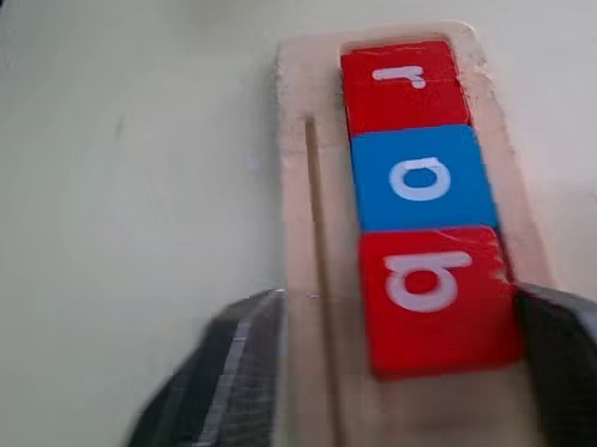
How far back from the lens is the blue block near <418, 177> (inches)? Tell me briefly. It's about 4.5 inches away.
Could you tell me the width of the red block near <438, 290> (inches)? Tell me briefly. Looks like 1.2 inches.
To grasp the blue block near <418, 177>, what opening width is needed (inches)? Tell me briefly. About 1.2 inches across.
